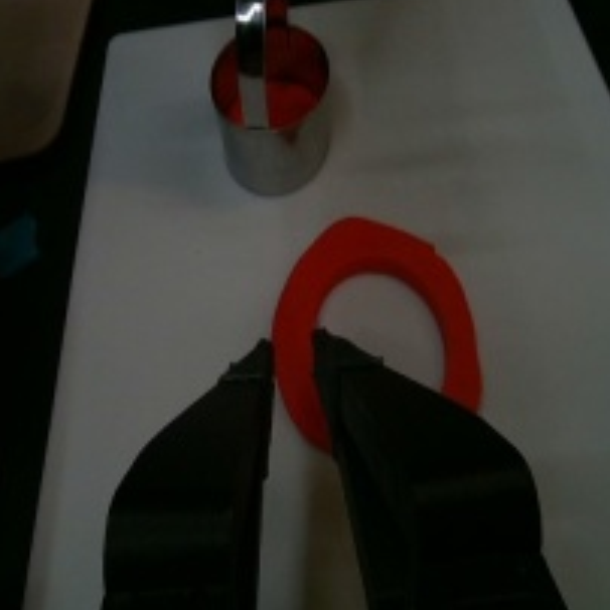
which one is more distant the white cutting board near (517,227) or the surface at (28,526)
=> That would be the white cutting board near (517,227).
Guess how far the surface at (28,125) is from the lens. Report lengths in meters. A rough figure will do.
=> It's 0.26 meters away.
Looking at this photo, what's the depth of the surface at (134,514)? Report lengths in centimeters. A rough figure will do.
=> Roughly 7 centimeters from the viewpoint.
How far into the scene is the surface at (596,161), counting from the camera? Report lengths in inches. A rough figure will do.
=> I'd say 9 inches.
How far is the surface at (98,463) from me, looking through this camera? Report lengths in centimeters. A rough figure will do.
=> 19 centimeters, roughly.
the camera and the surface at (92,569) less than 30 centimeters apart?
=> yep
